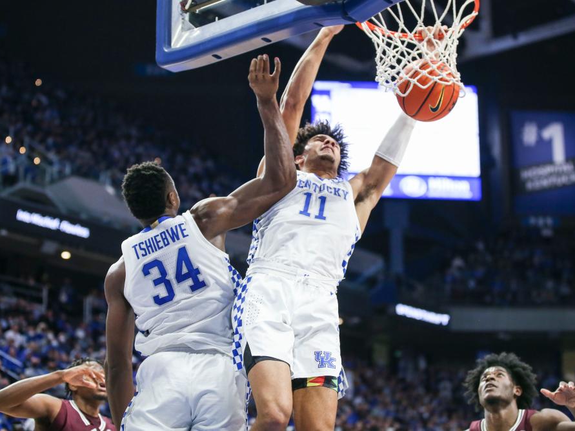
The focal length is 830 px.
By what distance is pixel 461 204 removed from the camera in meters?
24.1

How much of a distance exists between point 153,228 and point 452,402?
1771 cm

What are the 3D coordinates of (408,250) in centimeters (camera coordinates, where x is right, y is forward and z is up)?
(351, 2413, -100)

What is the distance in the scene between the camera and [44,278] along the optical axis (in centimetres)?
1670

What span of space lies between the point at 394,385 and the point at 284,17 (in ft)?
56.3

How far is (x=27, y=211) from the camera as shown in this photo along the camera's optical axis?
14.6 m

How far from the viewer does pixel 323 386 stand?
140 inches

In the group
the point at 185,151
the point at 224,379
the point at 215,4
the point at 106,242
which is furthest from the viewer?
the point at 185,151

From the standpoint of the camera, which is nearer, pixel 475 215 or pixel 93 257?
pixel 93 257

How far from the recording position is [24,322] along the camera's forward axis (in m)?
12.7

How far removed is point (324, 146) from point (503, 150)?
2073 centimetres

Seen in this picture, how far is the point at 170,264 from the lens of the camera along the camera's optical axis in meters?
3.52

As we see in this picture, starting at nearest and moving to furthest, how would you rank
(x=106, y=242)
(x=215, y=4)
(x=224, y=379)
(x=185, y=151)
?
(x=224, y=379), (x=215, y=4), (x=106, y=242), (x=185, y=151)

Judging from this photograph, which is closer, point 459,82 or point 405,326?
point 459,82

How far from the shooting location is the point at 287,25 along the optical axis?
12.1 feet

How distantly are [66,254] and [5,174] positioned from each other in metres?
3.26

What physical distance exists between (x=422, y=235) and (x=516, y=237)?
2.57m

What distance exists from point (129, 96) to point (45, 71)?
226cm

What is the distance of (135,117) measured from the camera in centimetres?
2213

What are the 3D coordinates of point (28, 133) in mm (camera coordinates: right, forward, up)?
(-5280, 16963, 1666)

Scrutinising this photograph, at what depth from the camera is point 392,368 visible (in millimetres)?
23854

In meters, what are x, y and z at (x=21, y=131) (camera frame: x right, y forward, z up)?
(-5.37, 16.79, 1.70)

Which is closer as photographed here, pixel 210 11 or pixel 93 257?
pixel 210 11
